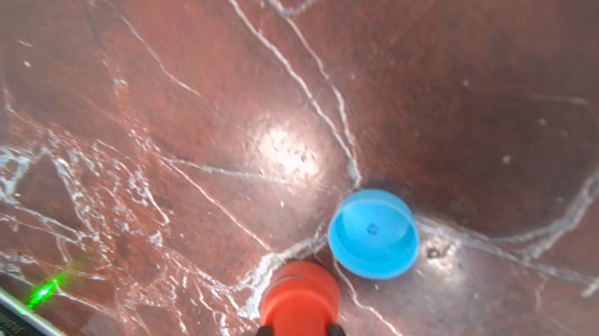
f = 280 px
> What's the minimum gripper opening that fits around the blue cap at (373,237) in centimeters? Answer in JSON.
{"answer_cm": 2.7}
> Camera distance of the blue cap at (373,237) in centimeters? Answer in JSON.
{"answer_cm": 9.2}
